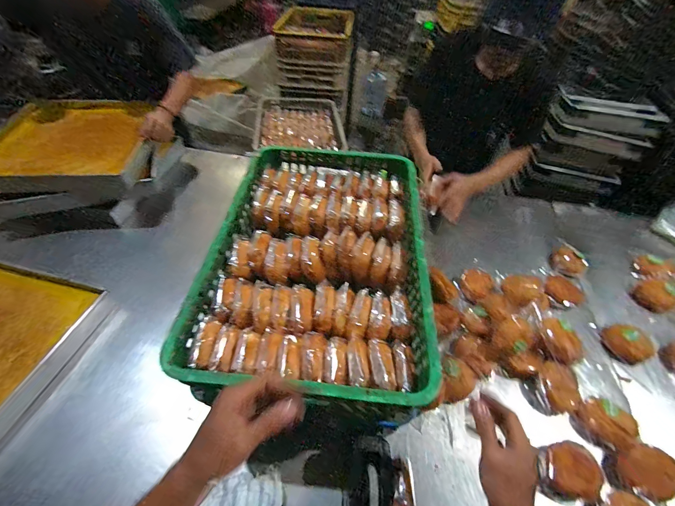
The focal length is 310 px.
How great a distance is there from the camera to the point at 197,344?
0.495 m

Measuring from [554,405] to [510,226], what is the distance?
590mm

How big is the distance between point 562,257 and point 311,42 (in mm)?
1699

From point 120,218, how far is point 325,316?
81.0cm

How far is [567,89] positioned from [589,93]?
78mm

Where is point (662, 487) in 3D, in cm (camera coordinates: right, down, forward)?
(59.1, 42.6, 55.9)

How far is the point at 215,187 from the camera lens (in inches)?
46.52

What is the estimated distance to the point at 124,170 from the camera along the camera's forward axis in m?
0.916

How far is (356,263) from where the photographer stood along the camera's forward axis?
0.630 m

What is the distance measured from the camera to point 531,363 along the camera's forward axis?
0.676m

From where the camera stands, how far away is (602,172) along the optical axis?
1227 mm

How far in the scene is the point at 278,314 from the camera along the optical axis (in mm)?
552

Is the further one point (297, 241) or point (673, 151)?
point (673, 151)

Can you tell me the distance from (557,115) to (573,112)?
0.050 meters

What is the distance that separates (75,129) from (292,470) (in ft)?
3.950

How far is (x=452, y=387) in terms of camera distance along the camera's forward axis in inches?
25.94

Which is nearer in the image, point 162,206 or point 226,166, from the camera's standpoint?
point 162,206

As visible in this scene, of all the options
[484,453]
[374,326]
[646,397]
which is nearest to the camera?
[484,453]

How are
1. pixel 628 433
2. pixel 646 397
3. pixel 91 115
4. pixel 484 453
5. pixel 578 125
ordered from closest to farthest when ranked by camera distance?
pixel 484 453 < pixel 628 433 < pixel 646 397 < pixel 91 115 < pixel 578 125

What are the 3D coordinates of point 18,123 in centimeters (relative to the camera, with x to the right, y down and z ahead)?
(-92.6, -37.5, 89.3)

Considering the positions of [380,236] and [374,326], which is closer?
[374,326]

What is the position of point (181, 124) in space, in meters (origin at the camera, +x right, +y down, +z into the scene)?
(-0.591, -0.488, 1.165)

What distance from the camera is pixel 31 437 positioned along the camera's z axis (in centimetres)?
62.0
